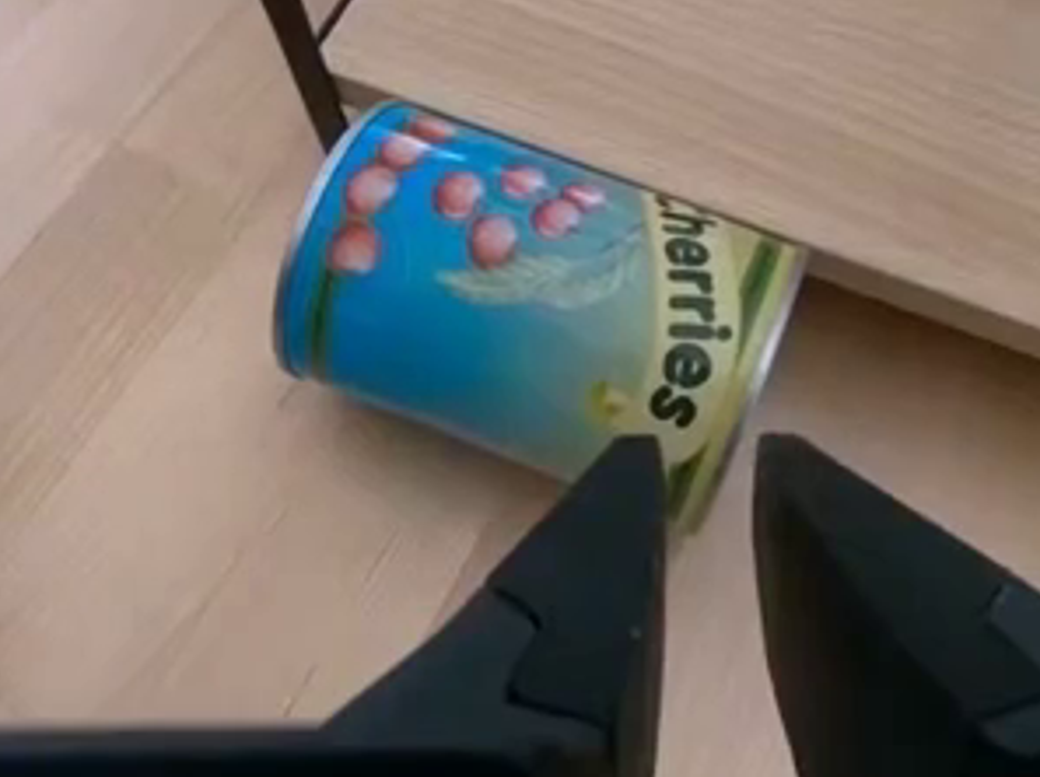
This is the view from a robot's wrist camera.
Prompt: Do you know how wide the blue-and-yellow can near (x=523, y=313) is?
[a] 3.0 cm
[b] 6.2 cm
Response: b

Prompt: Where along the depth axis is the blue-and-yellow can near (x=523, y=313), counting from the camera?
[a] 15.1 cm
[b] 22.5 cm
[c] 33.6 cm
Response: b

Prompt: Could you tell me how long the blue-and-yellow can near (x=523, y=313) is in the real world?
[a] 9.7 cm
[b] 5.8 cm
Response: a

